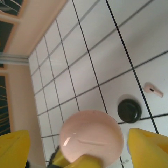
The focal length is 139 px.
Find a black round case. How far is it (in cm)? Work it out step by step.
Location: (129, 110)
Endpoints: (117, 110), (141, 110)
Span in pixels = 141 - 117 = 24 px
Physical span: about 4.7 cm
Distance = focal length * physical span / span in pixels = 139 * 4.7 / 24 = 27.2 cm
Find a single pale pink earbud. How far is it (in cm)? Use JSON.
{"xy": [153, 89], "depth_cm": 24.3}
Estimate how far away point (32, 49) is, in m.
0.692
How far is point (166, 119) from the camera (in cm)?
23.6
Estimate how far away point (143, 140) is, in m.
0.072
